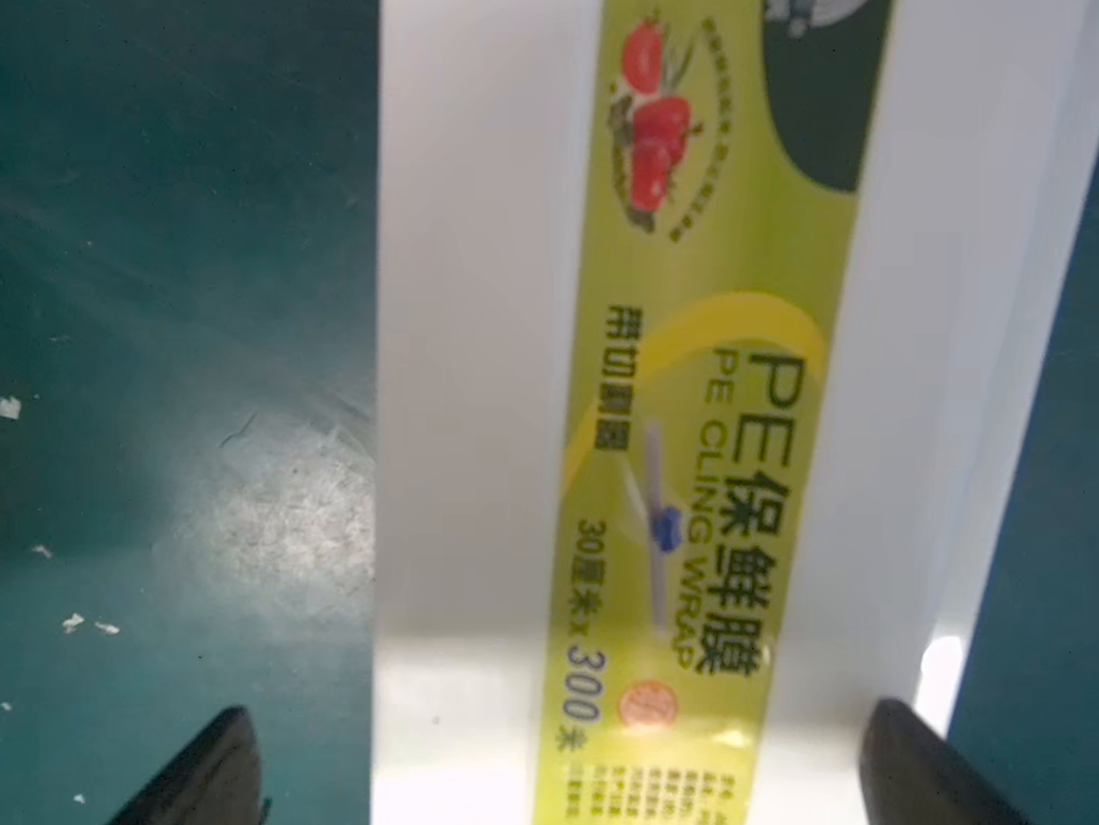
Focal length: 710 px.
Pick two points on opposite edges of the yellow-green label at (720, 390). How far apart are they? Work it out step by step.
True span: about 3.1 cm
Edges: (572, 376), (820, 401)
Span in the image = sqrt((820 - 572)^2 + (401 - 376)^2) = 249 px
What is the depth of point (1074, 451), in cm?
18.0
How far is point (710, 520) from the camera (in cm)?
9.1
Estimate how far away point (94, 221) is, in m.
0.17
